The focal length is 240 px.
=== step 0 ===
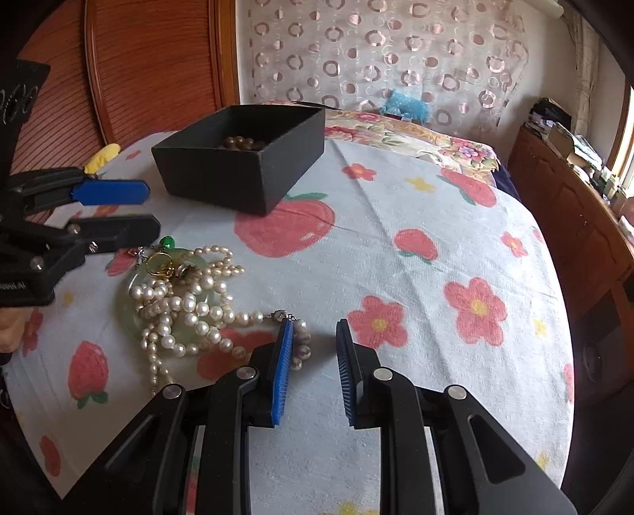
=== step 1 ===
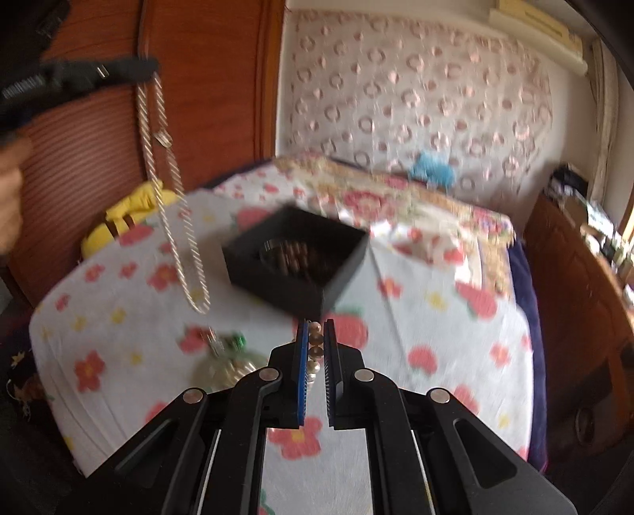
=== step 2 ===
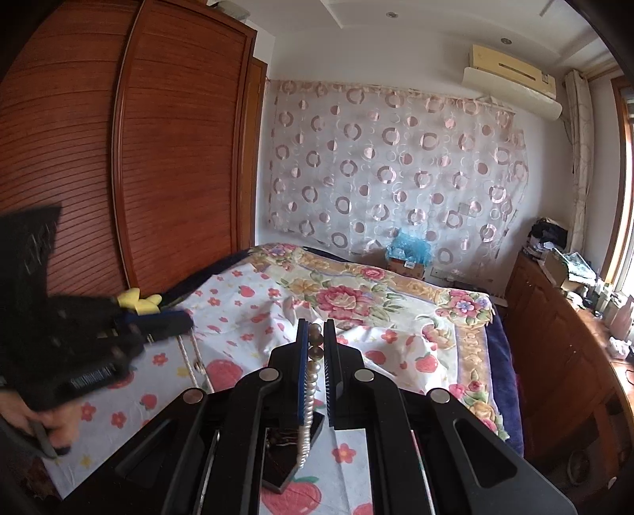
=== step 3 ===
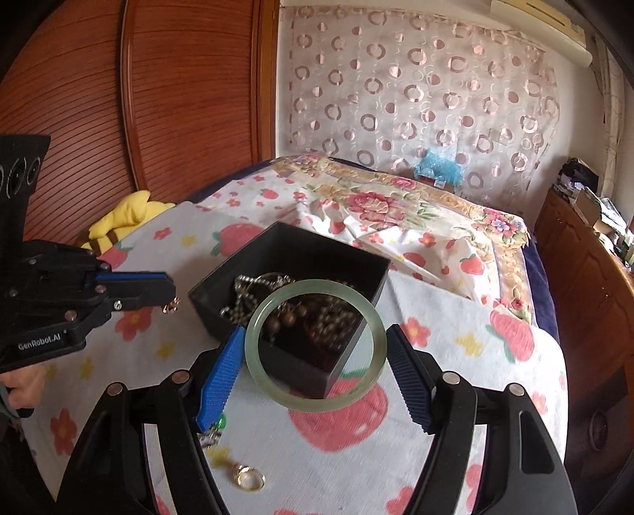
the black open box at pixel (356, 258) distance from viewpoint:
9 inches
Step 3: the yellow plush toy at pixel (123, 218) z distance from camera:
19 inches
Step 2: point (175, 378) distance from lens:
14 inches
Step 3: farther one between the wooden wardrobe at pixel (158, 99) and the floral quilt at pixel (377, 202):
The floral quilt
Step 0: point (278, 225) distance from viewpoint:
7 inches
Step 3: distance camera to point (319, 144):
79 inches
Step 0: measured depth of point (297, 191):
8 inches
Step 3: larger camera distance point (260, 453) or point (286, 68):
Point (286, 68)
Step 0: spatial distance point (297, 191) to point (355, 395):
7 inches
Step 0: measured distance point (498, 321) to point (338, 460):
5 inches
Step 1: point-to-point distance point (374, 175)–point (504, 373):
53 inches
